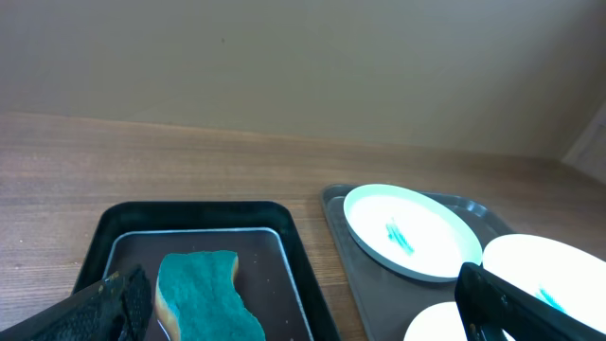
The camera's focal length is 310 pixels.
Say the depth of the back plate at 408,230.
Approx. 430 mm.
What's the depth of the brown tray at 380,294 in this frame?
Approx. 327 mm.
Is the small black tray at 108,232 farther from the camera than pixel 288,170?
No.
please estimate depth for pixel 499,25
Approx. 636 mm.
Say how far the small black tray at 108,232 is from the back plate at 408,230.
Approx. 362 mm.
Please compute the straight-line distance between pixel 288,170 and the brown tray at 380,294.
Approx. 257 mm.
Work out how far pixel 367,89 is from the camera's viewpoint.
Approx. 641 mm.
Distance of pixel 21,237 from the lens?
Approx. 296 mm.
